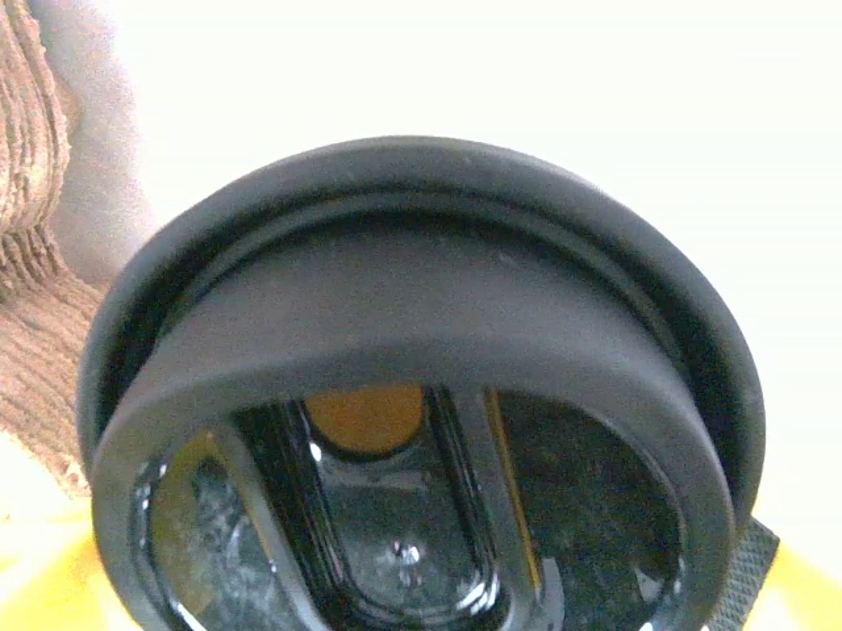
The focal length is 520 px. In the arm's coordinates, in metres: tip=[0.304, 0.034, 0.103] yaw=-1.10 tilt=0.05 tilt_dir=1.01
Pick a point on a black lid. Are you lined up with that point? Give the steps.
Black lid: pixel (421, 381)
Where the gripper would land: (423, 512)
Error right in the image ≈ 0.000 m
Error up in the image ≈ 0.044 m
Image right, in the arm's axes = (cos(yaw), sin(yaw)) = (cos(-1.10), sin(-1.10)) = (0.454, -0.891)
Image up, in the arm's axes = (-sin(yaw), cos(yaw)) = (0.891, 0.454)
Move = error right × image right + error up × image up = 0.000 × (0.454, -0.891) + 0.044 × (0.891, 0.454) = (0.039, 0.020) m
New position = tip + move = (0.304, 0.034) + (0.039, 0.020) = (0.343, 0.054) m
Distance to move = √(0.039² + 0.020²) = 0.044 m
Lined up (within 0.02 m)? 0.044 ≥ 0.02, so no
